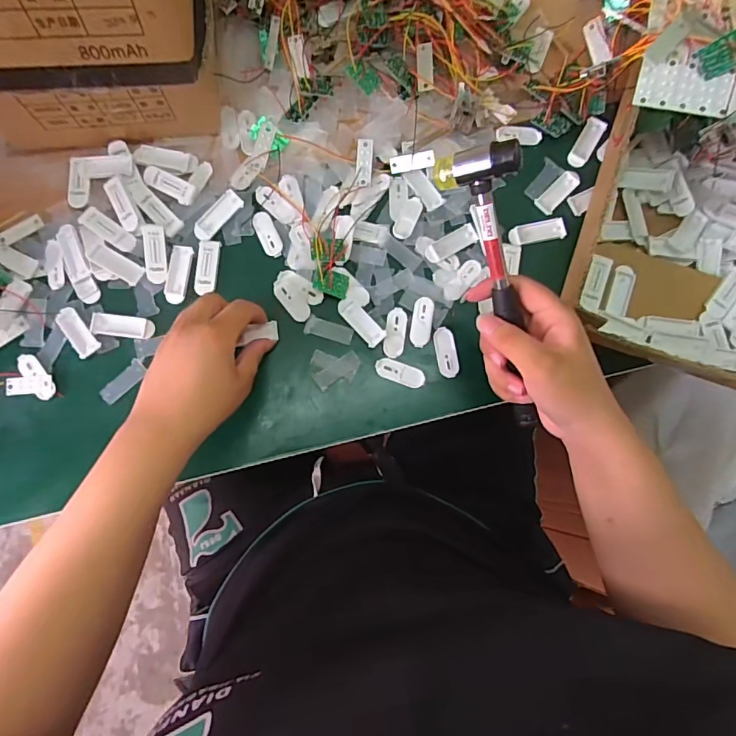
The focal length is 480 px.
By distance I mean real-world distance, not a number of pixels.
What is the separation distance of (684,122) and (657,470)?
350 millimetres

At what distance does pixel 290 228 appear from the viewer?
48.9 cm

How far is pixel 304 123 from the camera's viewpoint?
1.635 feet

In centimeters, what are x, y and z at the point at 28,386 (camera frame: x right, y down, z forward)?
(-32.8, 1.8, 46.2)

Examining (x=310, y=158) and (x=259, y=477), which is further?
(x=259, y=477)

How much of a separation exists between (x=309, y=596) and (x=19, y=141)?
0.529m

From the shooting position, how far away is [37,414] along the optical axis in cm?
45.8

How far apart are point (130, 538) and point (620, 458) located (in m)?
0.382

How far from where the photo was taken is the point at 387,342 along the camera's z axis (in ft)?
1.573

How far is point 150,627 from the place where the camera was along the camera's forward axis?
1.129m

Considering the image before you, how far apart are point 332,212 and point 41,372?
0.326m

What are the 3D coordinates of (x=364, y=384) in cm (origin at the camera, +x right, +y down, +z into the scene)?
(-0.3, 1.6, 47.3)

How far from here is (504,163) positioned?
32.7cm

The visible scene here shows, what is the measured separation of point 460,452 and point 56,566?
441 mm

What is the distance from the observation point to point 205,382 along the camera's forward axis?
38.6 centimetres

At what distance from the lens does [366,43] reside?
0.487 metres

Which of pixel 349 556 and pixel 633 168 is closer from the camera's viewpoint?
pixel 349 556

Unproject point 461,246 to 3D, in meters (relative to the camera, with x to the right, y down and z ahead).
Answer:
(0.096, -0.125, 0.494)

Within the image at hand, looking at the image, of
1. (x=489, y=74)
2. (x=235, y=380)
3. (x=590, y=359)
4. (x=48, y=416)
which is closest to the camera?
(x=590, y=359)

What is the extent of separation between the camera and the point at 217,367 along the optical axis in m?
0.391

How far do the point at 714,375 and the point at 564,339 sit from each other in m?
0.164

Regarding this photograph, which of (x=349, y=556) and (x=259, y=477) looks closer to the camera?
(x=349, y=556)

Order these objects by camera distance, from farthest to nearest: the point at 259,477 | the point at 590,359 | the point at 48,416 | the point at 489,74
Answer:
the point at 259,477 > the point at 489,74 > the point at 48,416 > the point at 590,359
